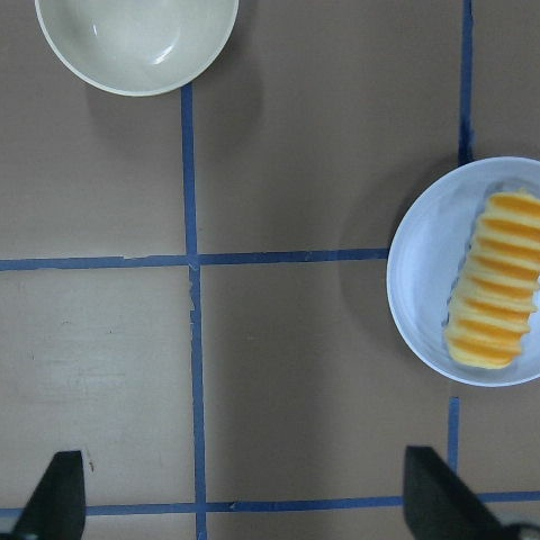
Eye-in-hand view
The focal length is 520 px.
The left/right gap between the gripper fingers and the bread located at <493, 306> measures 234 mm to the right.
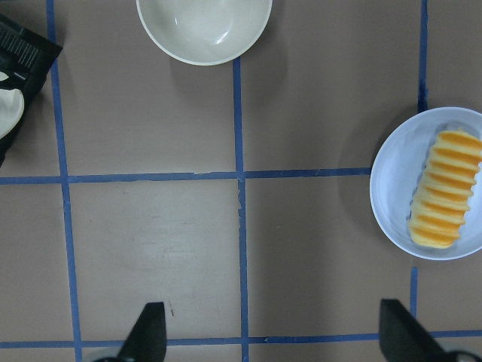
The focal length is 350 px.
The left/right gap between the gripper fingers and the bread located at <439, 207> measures 235 mm to the right.
